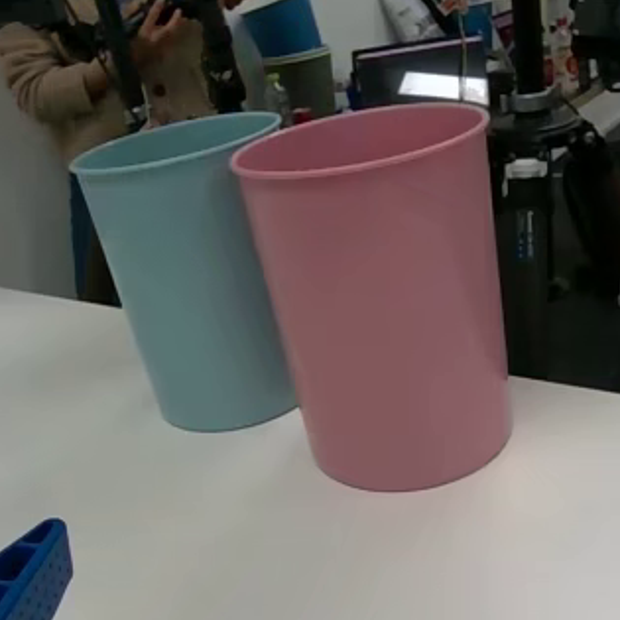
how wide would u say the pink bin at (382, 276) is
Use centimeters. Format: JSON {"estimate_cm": 14.2}
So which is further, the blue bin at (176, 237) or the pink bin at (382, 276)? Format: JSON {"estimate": "blue bin"}
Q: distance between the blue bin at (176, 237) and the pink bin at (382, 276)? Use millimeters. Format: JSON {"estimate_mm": 174}
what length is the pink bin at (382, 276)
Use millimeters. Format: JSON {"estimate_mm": 261}
